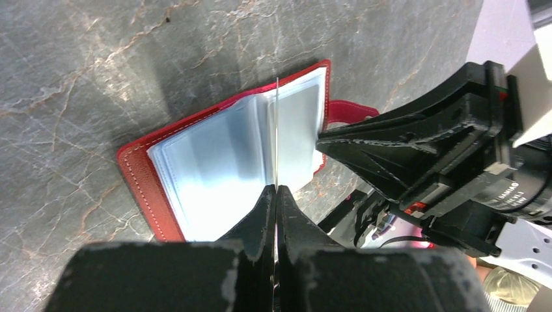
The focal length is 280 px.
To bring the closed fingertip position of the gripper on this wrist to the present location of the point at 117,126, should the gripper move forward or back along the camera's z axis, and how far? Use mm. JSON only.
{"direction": "back", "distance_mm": 22}

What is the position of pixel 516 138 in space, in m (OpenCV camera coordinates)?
(0.123, -0.010, 0.146)

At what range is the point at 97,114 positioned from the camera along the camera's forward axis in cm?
12.0

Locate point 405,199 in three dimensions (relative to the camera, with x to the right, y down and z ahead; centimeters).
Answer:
(9.5, 3.2, 21.4)

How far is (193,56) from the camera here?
0.141 m

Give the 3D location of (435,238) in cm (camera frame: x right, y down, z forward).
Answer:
(21.3, 11.3, 38.7)

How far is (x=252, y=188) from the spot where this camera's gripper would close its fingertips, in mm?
54

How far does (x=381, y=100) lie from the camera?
0.319 m

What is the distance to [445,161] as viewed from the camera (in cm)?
17.1

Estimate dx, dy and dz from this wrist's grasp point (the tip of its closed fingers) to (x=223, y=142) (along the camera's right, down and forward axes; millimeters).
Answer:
(-31, -27, 16)

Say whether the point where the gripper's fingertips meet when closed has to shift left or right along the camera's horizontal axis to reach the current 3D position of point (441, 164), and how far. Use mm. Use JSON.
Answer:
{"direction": "right", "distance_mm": 102}

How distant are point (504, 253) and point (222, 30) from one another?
1.313 feet

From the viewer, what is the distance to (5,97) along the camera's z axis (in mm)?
98

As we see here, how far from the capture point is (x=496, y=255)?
338 mm

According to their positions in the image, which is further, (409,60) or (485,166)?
(409,60)

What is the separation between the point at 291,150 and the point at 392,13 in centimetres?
17.2

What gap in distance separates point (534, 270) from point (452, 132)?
0.990 feet

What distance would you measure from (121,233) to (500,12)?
63.4cm

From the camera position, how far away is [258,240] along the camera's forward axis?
0.079 metres

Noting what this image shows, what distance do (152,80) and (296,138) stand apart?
110mm

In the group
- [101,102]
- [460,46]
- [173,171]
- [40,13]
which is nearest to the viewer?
[40,13]

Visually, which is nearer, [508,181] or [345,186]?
[508,181]

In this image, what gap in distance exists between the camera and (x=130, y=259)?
3.2 cm

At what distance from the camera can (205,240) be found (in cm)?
18.8

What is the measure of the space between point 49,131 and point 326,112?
181mm

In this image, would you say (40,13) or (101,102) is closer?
(40,13)

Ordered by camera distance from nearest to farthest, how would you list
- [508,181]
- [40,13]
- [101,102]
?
[40,13], [101,102], [508,181]
